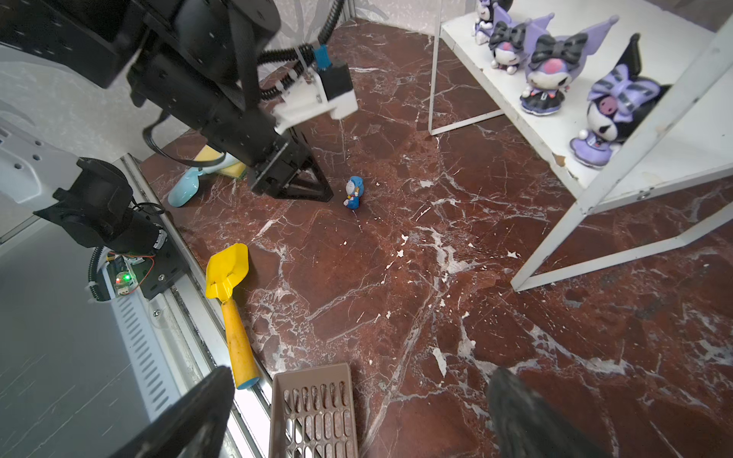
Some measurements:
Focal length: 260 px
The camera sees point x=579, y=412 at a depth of 246 mm.
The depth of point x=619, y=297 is 289 mm.
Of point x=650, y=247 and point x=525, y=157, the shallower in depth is point x=650, y=247.
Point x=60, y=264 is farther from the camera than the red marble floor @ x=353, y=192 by 67 mm.
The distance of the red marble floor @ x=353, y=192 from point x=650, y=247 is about 375 mm.
